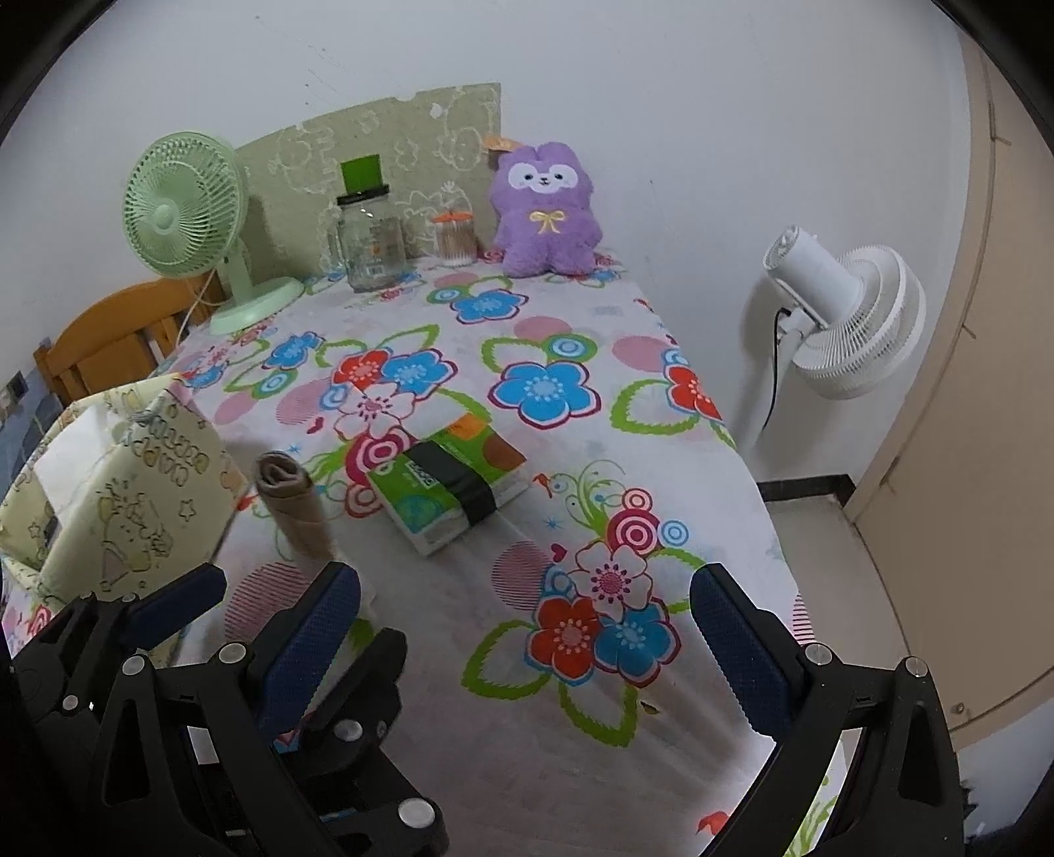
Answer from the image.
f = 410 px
Depth to the white floor fan, please.
~44.4 centimetres

Depth to the green tissue pack, please.
~19.6 centimetres

width check, the green tissue pack vs 20 centimetres: is it wider
no

